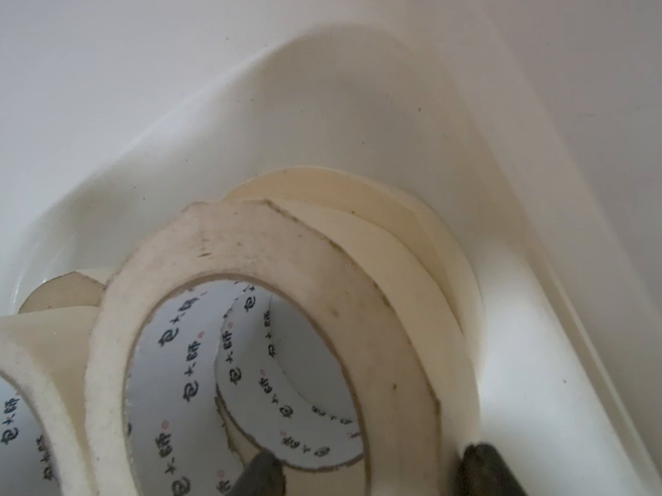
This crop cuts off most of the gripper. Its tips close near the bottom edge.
[request] Tell me the distance from the viewpoint to the cream art tape at (358, 307). (Unit: cm)
[reply] Its depth is about 8.8 centimetres.
[request] Sighting down the gripper, is the cream art tape at (358, 307) within 2 centimetres of that line? Reply YES or NO.
[reply] NO
